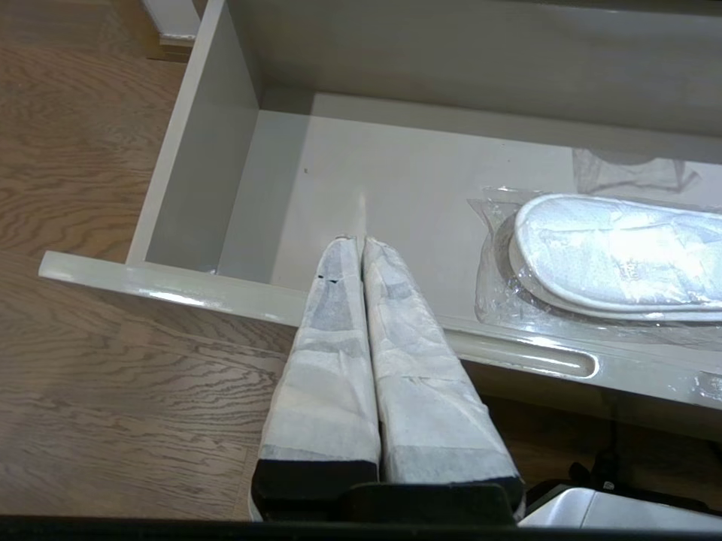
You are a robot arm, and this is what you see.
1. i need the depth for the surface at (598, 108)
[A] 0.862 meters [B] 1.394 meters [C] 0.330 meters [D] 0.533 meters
D
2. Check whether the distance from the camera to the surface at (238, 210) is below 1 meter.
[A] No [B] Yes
B
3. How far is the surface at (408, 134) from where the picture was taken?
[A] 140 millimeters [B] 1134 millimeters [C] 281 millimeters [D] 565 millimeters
D
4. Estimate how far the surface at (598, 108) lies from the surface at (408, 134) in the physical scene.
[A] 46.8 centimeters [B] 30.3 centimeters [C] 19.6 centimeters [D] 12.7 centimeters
C
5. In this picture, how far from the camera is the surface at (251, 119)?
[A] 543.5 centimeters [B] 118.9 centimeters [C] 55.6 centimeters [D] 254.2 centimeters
C
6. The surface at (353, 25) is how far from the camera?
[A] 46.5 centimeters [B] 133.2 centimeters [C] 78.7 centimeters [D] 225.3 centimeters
A
